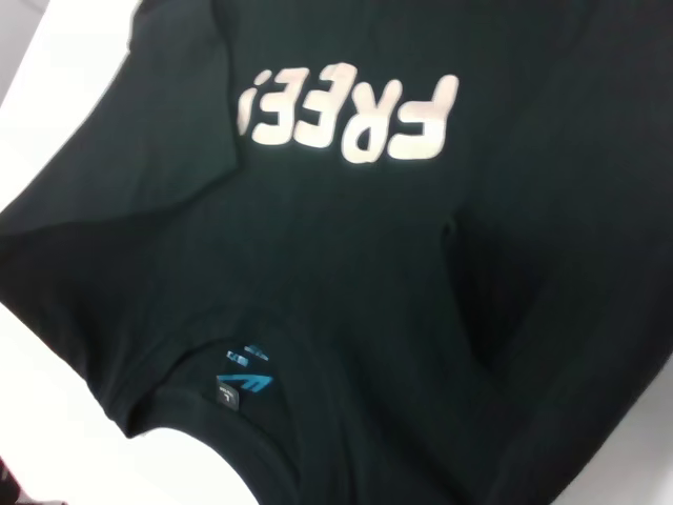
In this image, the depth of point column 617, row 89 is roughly 27.8 centimetres.
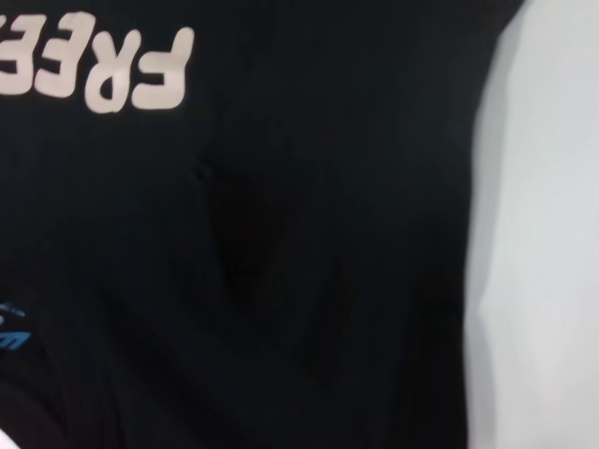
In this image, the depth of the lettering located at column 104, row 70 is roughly 33.7 centimetres.
